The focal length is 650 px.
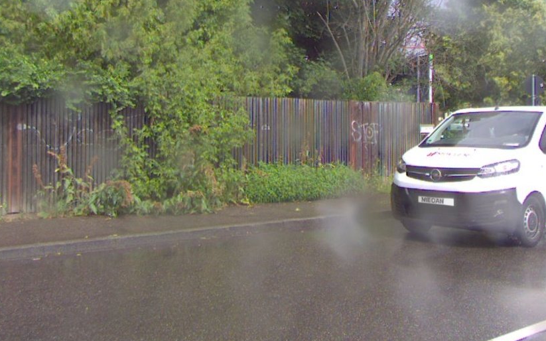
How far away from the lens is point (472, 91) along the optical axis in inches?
1744

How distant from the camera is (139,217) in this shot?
10768 millimetres

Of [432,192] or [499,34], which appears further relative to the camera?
[499,34]

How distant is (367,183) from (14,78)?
27.3ft

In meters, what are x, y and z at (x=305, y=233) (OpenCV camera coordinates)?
(0.63, 1.21, 13.63)

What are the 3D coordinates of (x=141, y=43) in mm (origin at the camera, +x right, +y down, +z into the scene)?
(-2653, -2458, 12832)

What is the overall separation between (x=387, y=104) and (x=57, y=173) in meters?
8.69

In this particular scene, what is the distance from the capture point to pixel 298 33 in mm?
18370

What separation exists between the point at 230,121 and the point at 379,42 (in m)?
6.88

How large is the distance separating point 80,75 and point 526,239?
280 inches

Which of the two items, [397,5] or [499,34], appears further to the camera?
[499,34]

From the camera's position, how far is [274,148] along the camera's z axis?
13871 millimetres

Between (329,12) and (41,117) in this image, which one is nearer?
(41,117)

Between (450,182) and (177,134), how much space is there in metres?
4.58

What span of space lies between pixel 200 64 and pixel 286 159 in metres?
2.66

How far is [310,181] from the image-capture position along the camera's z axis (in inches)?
532

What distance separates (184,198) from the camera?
10.9 meters

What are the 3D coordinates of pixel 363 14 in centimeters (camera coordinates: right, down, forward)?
(225, -381, 1666)

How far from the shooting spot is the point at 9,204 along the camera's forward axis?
10182mm

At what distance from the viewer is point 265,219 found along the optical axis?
10.4 meters

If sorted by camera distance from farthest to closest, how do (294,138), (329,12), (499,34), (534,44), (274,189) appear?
(499,34) → (534,44) → (329,12) → (294,138) → (274,189)

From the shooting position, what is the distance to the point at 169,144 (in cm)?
1131

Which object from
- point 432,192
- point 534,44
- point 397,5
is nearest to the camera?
point 432,192
